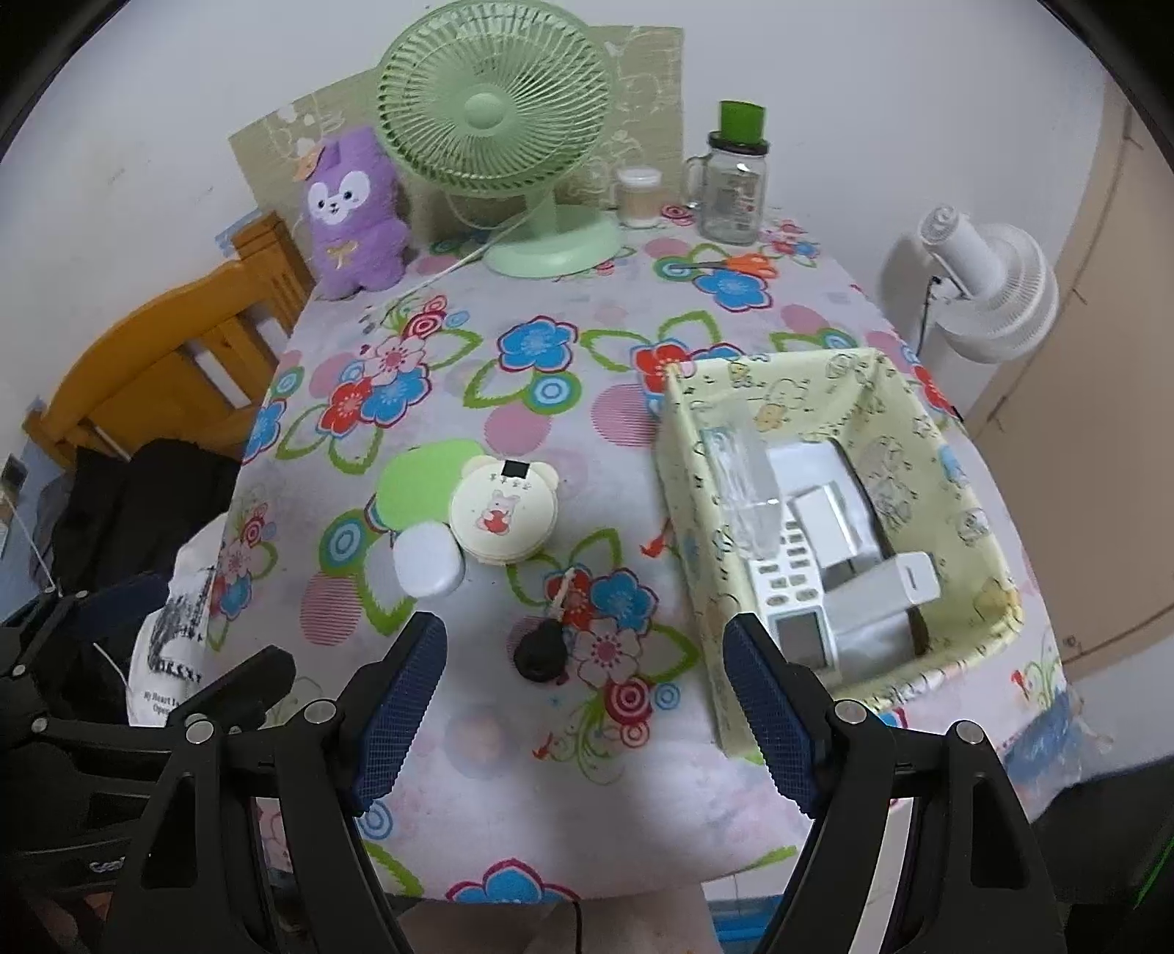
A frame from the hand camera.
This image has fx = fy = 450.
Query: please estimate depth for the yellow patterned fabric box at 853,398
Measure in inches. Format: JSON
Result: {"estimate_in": 10.4}
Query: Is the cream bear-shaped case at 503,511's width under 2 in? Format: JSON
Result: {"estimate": false}
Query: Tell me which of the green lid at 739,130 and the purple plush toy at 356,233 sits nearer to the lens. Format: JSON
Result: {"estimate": "green lid"}
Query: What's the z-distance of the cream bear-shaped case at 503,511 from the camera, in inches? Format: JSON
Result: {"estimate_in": 11.7}
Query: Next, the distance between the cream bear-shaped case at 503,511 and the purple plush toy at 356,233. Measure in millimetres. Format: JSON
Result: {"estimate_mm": 413}
